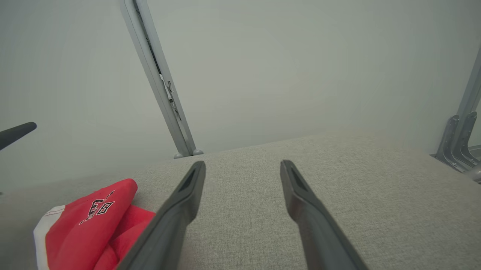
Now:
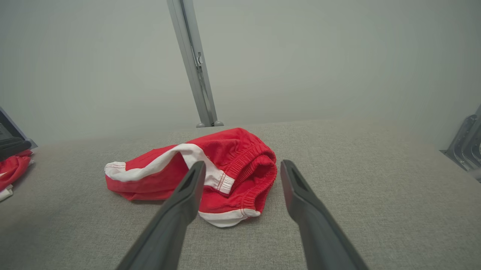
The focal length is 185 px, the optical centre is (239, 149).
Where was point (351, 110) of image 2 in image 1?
[332, 124]
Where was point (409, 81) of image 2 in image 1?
[385, 89]
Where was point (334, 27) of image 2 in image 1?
[302, 44]
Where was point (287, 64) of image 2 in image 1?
[261, 85]
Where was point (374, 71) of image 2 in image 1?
[348, 83]
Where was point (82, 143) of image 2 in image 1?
[35, 191]
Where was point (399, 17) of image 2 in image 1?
[364, 28]
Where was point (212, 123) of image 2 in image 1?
[191, 153]
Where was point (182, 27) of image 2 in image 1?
[148, 57]
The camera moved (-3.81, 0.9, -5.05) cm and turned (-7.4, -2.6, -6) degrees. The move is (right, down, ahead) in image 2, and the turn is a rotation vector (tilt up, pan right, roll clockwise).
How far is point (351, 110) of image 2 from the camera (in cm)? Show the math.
In image 1: (332, 124)
Lens distortion: small
Without the rotation = (332, 124) rotated by (7.4, 2.6, 6) degrees = (349, 109)
Shift in x = 349 - 351 = -2 px, too small to triangulate
Depth: about 67.0 cm
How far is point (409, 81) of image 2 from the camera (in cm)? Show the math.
In image 1: (385, 89)
Lens distortion: too large to triangulate
Depth: about 58.5 cm
